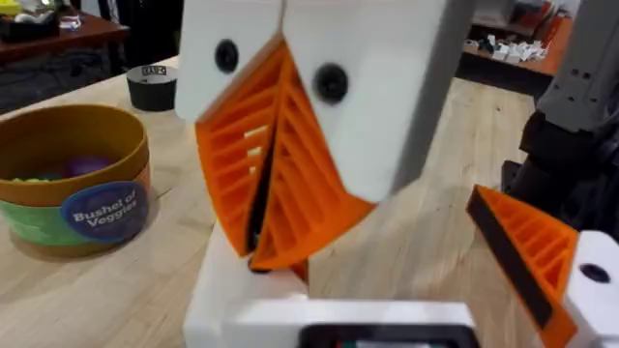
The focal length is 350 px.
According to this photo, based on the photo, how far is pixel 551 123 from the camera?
39.1cm

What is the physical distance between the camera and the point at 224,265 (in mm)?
157

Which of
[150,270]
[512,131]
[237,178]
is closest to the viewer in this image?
[237,178]

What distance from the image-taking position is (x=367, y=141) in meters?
0.109

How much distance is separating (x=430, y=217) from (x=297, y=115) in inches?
14.01

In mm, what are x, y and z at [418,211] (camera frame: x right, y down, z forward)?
(141, 43, 448)

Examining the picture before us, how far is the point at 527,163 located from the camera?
437 mm

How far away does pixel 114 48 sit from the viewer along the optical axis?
253.1 cm

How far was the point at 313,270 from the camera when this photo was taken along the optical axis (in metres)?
0.354

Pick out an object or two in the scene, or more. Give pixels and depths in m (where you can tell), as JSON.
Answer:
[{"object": "orange wedge", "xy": [527, 253], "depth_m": 0.157}, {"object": "black tape roll", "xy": [151, 86], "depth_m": 0.566}, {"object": "bare white holder", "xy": [224, 302]}]

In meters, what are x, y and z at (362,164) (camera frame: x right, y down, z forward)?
(0.017, -0.004, 0.111)

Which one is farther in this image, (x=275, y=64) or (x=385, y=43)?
(x=275, y=64)

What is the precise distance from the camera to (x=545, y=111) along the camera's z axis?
0.390 metres

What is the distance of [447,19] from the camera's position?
3.71 inches

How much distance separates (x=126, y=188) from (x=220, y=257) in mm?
198

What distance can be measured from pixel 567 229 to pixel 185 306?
11.15 inches

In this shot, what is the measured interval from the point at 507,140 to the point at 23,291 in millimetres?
718

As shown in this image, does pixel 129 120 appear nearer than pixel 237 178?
No
